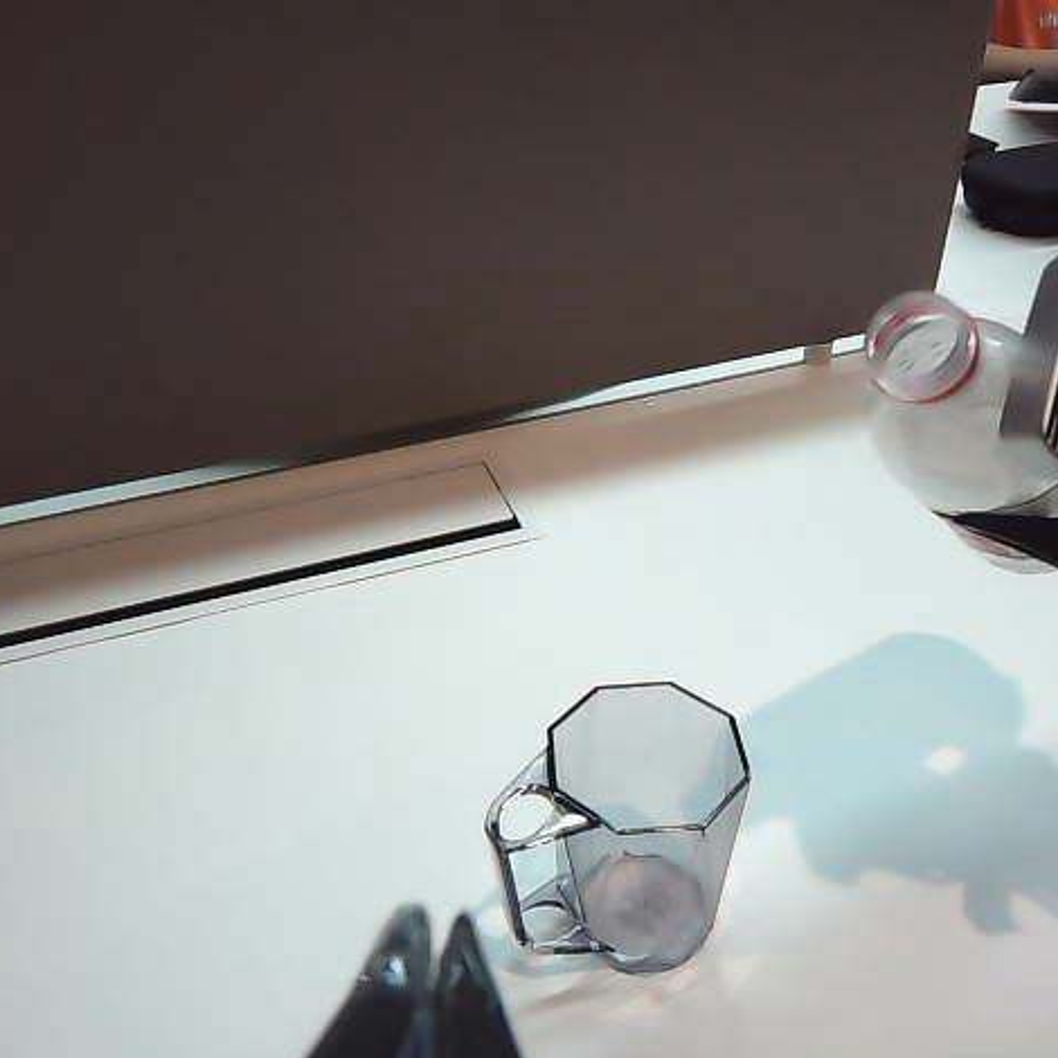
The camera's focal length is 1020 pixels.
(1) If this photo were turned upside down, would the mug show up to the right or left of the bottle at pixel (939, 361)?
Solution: right
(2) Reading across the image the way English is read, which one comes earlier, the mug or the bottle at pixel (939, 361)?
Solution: the mug
